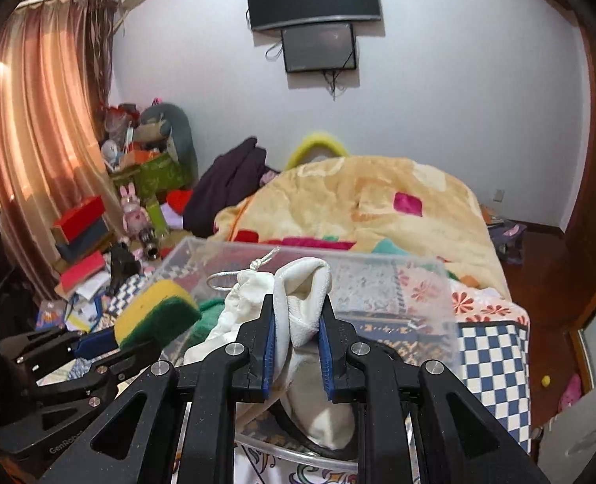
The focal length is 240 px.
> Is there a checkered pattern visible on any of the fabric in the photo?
Yes, there is.
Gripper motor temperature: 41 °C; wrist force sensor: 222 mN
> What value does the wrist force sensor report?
The wrist force sensor reports 222 mN.
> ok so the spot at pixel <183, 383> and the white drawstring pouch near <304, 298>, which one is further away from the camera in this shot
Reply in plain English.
Measured from the camera, the farther of the spot at pixel <183, 383> and the white drawstring pouch near <304, 298> is the white drawstring pouch near <304, 298>.
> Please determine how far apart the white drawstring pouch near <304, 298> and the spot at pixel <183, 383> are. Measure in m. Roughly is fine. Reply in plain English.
In the real scene, the white drawstring pouch near <304, 298> and the spot at pixel <183, 383> are separated by 0.07m, point to point.
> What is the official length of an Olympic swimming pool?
An Olympic swimming pool is 50 metres long.
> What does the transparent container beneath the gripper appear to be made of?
It appears to be made of clear plastic.
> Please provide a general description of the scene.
The photo shows a cluttered room in which black gripper jaws hold a piece of white fabric above a clear container. Behind the container are patterned bedding and a heap of assorted belongings. Curtains hang on the left, and dark screen-like panels are mounted on the pale wall.
